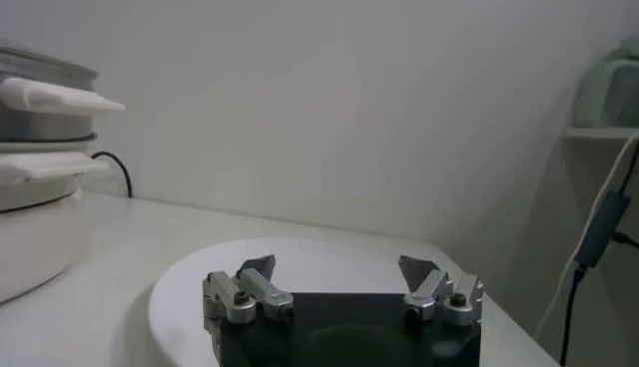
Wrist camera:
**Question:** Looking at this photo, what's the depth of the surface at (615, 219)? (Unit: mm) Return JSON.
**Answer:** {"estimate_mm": 516}

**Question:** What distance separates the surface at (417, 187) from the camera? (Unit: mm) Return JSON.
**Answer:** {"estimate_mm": 693}

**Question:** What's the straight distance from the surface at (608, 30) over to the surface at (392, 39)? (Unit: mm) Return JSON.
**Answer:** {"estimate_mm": 446}

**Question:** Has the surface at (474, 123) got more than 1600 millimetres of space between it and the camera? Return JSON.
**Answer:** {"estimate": false}

